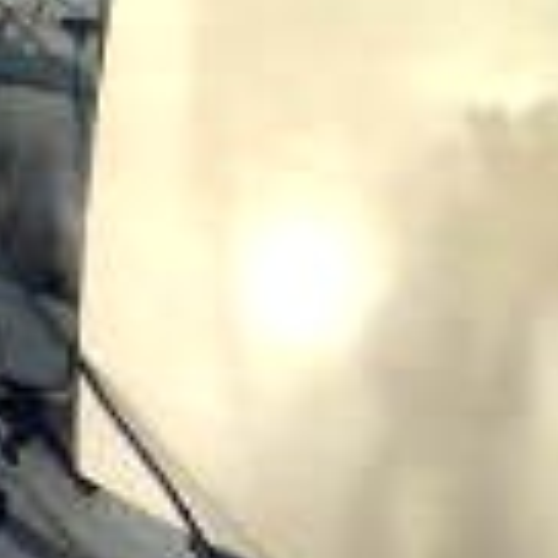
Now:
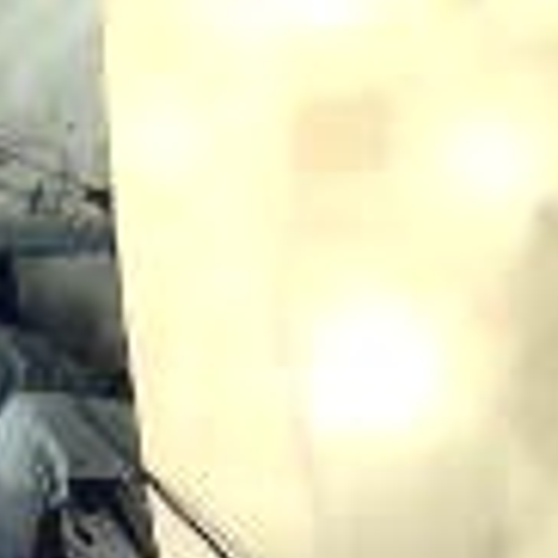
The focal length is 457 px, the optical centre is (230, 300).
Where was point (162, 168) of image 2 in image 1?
out of view
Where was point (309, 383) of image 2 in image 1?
[378, 263]
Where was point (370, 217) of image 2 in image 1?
[540, 40]
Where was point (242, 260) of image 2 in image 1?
[312, 56]
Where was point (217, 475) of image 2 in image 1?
[189, 372]
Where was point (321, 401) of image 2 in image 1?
[389, 294]
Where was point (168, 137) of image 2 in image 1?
out of view
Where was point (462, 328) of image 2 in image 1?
out of view
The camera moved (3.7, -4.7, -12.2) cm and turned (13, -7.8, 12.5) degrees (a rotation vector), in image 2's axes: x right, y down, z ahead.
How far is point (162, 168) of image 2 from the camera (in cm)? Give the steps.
Same point in image 1: out of view, so can't triangulate
Depth by eye ≈ 37.1 cm
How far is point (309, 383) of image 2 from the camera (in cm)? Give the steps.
Same point in image 1: (378, 263)
Lens distortion: small
Without the rotation = (378, 263) rotated by (-13, 7.8, -12.5) degrees = (449, 327)
Disparity in x = 449 - 309 = 140 px
Pixels from centre = 449 - 230 = 219 px
Depth = (focal length × move right - pixels from centre × move ahead) / disparity = (457 × 3.7 - 219 × (-12.2)) / 140 = (1690.9 - (-2671.8)) / 140 = 4362.7 / 140 = 31.2 cm
